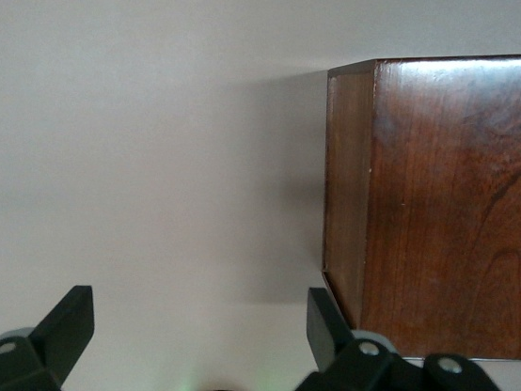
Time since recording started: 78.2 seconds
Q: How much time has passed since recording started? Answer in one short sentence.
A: 78.2 seconds have passed since recording started.
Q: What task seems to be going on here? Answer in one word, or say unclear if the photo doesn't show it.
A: Unclear
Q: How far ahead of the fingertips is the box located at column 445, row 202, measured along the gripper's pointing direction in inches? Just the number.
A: 8.9
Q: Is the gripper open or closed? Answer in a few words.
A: It is open
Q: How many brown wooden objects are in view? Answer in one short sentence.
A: There is one brown wooden object in view.
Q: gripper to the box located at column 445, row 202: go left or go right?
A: right
